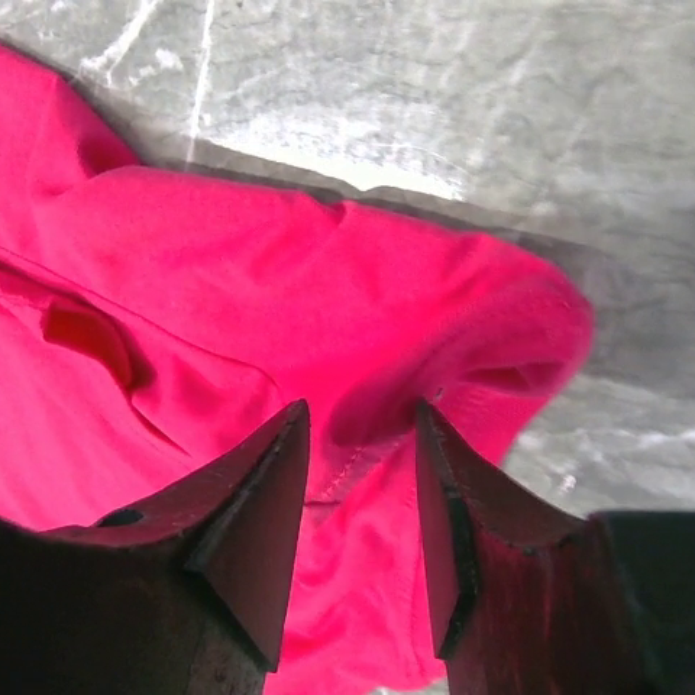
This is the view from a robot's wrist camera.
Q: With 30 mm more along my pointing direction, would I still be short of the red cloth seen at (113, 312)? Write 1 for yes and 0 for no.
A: 1
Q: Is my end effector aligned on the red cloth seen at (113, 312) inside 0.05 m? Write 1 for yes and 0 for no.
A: 0
